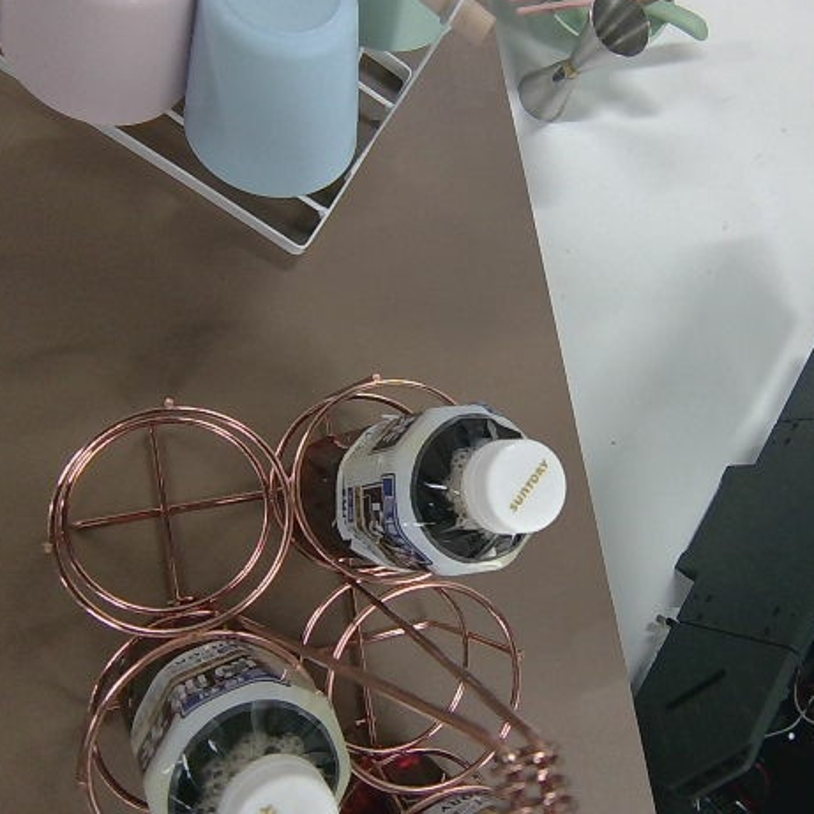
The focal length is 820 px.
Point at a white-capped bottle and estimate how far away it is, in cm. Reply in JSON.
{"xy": [463, 486], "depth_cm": 27.3}
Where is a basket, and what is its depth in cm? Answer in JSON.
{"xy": [170, 516], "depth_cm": 41.6}
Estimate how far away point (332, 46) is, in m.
0.311
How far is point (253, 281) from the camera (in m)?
0.445
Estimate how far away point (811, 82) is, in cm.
78.3
